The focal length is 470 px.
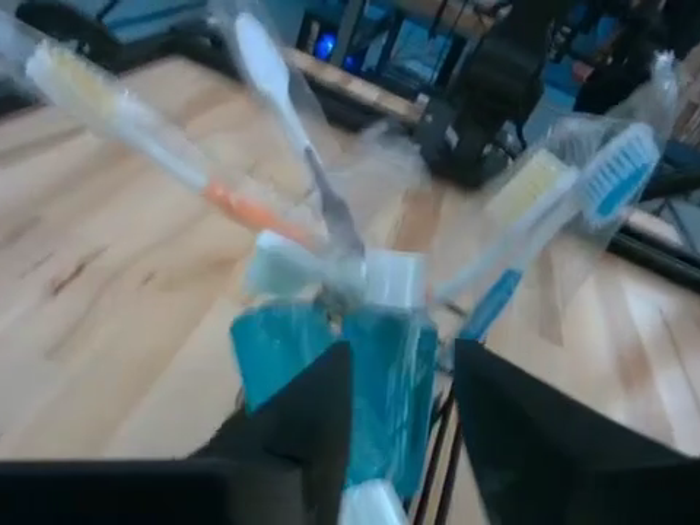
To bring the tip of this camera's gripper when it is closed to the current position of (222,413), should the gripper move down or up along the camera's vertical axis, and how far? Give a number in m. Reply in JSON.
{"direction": "down", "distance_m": 0.061}

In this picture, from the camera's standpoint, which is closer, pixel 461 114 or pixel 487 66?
pixel 487 66

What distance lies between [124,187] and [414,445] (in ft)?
1.023

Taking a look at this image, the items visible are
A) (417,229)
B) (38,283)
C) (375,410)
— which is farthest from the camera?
(417,229)

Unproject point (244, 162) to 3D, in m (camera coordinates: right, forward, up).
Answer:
(-0.097, 0.441, 0.092)

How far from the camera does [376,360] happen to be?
0.509ft

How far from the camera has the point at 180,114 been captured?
46.7 centimetres

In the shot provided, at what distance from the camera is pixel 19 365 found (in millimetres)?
239

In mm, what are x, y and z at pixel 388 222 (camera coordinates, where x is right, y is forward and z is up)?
(37, 448, 38)

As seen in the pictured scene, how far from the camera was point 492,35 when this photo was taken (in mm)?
468

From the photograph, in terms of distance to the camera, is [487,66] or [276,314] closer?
[276,314]

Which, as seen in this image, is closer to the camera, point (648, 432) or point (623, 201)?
point (623, 201)

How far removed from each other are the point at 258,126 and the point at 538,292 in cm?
33.1

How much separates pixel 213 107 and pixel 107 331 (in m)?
0.308

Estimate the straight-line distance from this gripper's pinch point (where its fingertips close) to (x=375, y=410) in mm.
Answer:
46

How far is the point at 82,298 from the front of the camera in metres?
0.279

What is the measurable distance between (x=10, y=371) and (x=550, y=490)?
26.1cm

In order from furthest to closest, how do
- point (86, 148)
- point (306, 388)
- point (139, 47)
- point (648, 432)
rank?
1. point (139, 47)
2. point (86, 148)
3. point (648, 432)
4. point (306, 388)

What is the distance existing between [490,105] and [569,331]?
258mm

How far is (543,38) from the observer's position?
0.453 meters

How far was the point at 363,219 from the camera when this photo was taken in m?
0.437

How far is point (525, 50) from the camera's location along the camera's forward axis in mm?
459

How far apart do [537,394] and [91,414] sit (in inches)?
9.01

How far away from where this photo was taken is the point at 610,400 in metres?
0.361

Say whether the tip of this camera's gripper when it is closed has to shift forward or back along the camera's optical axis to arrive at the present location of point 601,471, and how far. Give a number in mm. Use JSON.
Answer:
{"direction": "back", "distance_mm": 58}

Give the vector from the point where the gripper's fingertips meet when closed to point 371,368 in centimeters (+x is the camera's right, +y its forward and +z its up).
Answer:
(-0.7, 4.5, -1.4)

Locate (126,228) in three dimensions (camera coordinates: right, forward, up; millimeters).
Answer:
(-156, 333, 24)
